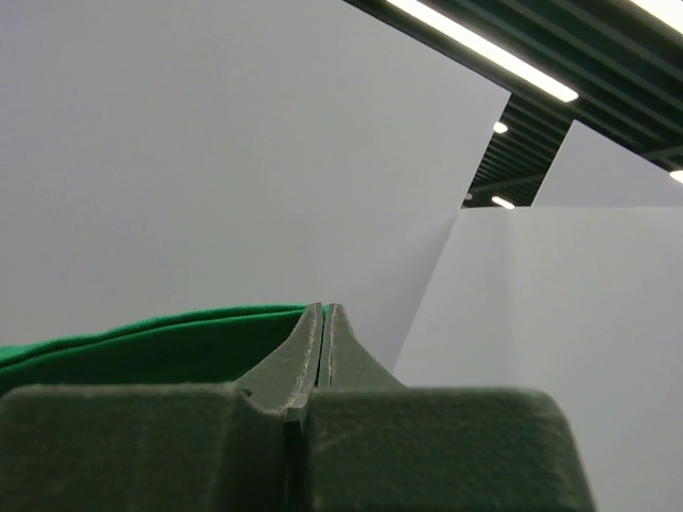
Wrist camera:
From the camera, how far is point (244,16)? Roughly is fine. About 31 inches from the camera.
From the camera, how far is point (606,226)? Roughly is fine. About 24 inches from the camera.
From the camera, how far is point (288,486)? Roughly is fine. About 2 inches from the camera.
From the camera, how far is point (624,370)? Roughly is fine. About 21 inches from the camera.
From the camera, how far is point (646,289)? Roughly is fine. About 21 inches from the camera.
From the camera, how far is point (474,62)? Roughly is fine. About 92 inches from the camera.
